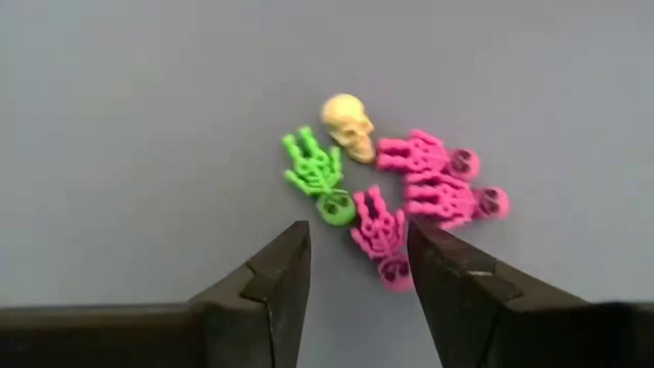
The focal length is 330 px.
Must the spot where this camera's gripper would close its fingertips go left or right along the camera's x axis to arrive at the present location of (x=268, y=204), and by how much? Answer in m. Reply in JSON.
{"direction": "left", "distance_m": 0.030}

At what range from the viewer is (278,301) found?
0.223ft

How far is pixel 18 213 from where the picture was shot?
11.2cm

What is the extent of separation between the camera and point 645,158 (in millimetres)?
131

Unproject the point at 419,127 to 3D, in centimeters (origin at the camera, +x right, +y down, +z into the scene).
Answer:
(3.7, -2.2, 12.7)

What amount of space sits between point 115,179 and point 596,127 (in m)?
0.185

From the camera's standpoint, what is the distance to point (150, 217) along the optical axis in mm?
115

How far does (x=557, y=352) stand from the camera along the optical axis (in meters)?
0.046

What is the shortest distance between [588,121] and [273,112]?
0.125 m

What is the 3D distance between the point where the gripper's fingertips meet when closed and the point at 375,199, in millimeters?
16

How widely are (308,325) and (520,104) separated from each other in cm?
11.7

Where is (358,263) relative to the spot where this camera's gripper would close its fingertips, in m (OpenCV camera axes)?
(0.002, 0.009, 0.008)

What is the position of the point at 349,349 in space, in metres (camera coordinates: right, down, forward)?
(0.009, 0.056, 0.112)

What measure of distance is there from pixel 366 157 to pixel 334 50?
4.6 centimetres

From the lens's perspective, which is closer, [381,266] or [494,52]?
[381,266]

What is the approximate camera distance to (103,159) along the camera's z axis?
0.384 ft

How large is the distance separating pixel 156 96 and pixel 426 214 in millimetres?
106

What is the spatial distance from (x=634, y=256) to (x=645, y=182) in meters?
0.030

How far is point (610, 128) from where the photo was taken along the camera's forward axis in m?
0.133

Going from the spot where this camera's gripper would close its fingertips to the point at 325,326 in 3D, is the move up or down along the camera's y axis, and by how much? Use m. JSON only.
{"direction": "down", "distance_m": 0.030}

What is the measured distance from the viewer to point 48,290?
0.109 metres

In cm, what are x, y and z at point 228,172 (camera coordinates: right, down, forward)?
(-3.4, -0.5, 11.9)

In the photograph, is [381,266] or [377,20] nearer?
[381,266]

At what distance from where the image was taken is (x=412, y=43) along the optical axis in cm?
13.3
